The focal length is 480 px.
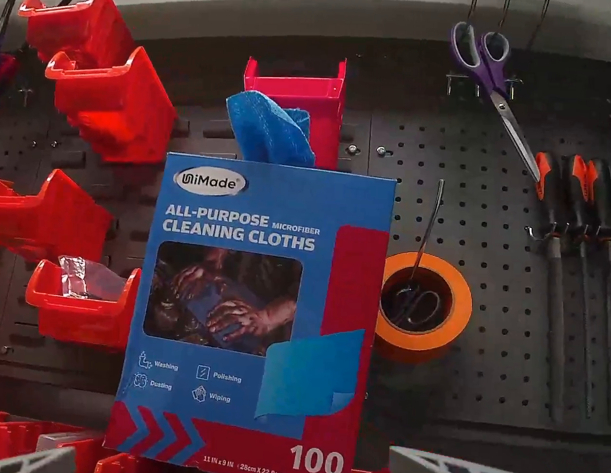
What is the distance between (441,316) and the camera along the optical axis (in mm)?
499

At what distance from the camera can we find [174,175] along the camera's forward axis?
372mm

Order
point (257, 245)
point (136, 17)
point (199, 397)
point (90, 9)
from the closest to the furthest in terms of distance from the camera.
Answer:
point (199, 397) → point (257, 245) → point (90, 9) → point (136, 17)

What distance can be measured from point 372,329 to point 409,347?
0.500 ft

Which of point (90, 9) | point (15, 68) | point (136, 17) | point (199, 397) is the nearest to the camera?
point (199, 397)

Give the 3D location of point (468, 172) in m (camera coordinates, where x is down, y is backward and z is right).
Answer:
(-0.079, -0.609, 0.199)

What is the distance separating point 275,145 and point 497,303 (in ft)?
1.032

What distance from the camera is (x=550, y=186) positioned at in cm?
56.7

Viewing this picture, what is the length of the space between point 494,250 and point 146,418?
17.19 inches

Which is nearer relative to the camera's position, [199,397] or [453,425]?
[199,397]

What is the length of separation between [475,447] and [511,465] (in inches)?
1.71

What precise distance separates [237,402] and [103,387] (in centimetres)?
29.0

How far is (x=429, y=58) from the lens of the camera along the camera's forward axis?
0.676 meters

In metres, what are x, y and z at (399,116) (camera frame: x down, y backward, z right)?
(-0.155, -0.643, 0.120)

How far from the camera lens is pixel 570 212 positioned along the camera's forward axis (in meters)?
0.557

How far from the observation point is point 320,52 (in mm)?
686

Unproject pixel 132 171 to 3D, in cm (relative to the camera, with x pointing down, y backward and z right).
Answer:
(-9.4, -62.8, -22.9)

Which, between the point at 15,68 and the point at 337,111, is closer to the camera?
the point at 337,111

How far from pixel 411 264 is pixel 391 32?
0.478 meters

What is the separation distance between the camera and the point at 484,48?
565mm

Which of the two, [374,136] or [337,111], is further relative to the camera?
[374,136]

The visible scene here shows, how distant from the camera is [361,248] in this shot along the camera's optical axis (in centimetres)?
35.2

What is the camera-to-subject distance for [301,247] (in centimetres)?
35.2
